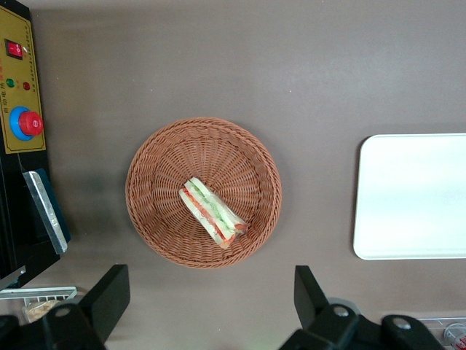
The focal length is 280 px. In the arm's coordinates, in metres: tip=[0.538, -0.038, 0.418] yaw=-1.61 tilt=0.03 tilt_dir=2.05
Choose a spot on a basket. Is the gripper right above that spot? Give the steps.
Basket: at (157, 157)
Where the gripper would land: (232, 169)
Error right in the picture: about -0.145 m
Error up in the picture: about 0.023 m
Picture right, in the arm's axes = (cos(yaw), sin(yaw)) = (cos(-1.61), sin(-1.61)) = (-0.039, -0.999)
Picture up, in the arm's axes = (-sin(yaw), cos(yaw)) = (0.999, -0.039)
Move = error right * picture right + error up * picture up = -0.145 * (-0.039, -0.999) + 0.023 * (0.999, -0.039) = (0.029, 0.144) m
Goal = tip + move = (0.538, -0.038) + (0.029, 0.144) = (0.567, 0.106) m
Length of the move = sqrt(0.029^2 + 0.144^2) = 0.147 m
Lined up (within 0.02 m)? 0.147 >= 0.02, so no
